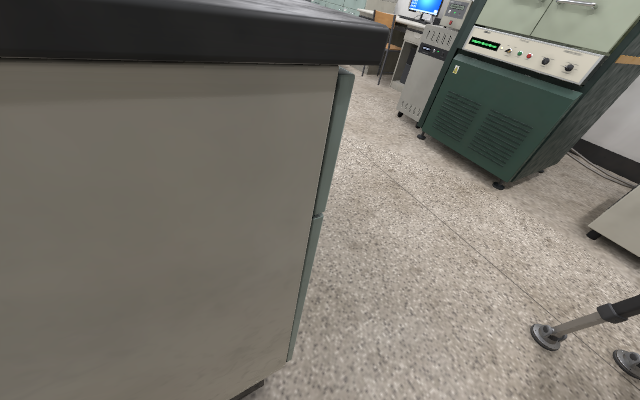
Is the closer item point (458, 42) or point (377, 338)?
point (377, 338)

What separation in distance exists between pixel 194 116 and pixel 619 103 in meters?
3.53

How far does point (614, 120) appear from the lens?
7.355ft

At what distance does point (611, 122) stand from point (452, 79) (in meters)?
1.77

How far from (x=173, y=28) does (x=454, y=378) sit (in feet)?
3.64

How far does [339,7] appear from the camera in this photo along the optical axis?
405.3 centimetres

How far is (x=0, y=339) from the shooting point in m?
0.19

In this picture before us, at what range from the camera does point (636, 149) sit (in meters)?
2.17

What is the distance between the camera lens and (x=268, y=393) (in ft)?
2.36

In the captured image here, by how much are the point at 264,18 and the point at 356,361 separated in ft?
3.10

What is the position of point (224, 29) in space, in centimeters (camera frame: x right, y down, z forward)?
(-5.2, -9.3, 13.3)

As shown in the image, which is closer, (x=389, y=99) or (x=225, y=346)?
(x=225, y=346)

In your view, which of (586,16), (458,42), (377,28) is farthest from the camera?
(458,42)

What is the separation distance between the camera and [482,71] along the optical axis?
1.64 m

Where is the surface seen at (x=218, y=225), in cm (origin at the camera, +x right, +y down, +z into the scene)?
(-9.4, 2.4, 22.7)

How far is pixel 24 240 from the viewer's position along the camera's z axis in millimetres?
154

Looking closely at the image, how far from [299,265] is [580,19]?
191.2 cm

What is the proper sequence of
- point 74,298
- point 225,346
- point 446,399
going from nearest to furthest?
point 74,298, point 225,346, point 446,399

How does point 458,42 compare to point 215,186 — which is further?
point 458,42

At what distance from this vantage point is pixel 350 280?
1.04 meters

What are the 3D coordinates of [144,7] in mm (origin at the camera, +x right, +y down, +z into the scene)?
(-81, -89, 113)

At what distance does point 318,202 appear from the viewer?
0.935 ft

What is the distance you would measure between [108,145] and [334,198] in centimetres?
130.1
